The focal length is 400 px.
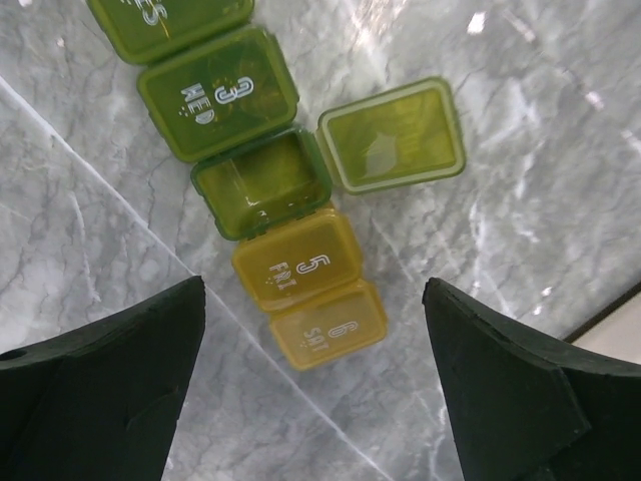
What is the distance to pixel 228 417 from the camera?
195 mm

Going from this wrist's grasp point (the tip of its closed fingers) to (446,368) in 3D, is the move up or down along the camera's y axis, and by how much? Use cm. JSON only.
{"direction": "down", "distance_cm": 2.2}

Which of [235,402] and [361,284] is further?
[235,402]

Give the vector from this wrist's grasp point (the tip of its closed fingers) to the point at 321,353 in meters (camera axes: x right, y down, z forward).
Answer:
(0.003, 0.026, 0.002)

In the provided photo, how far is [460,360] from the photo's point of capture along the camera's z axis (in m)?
0.110

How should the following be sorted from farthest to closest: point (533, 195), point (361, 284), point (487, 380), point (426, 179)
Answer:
point (533, 195) > point (361, 284) > point (426, 179) > point (487, 380)

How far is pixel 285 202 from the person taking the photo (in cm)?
13.5

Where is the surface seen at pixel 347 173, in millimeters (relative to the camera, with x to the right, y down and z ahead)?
(6, -20, 125)

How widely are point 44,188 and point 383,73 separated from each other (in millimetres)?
128

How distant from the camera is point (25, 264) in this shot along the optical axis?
0.152 meters

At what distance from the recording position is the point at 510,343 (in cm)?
8.6

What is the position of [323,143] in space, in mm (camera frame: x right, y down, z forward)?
(-2, -30, 124)

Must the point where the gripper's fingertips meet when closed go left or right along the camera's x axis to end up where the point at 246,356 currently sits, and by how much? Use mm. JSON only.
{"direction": "left", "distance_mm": 32}

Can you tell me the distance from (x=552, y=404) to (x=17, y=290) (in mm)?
186

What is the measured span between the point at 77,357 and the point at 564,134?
17.3cm

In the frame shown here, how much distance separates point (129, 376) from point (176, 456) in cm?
13.9

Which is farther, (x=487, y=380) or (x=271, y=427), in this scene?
(x=271, y=427)

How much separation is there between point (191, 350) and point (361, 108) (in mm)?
97

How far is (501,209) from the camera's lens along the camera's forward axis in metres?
0.163

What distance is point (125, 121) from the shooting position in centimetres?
13.5

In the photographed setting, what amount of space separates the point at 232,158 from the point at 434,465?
208 millimetres

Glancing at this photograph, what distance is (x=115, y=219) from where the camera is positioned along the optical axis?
0.487 ft

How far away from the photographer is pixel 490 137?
0.150 meters

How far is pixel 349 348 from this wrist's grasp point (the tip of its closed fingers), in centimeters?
2.8

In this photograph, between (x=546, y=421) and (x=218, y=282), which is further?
(x=218, y=282)

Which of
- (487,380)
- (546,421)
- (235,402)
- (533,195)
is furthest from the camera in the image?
(235,402)

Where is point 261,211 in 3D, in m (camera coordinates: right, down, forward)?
(-0.023, -0.009, 0.136)
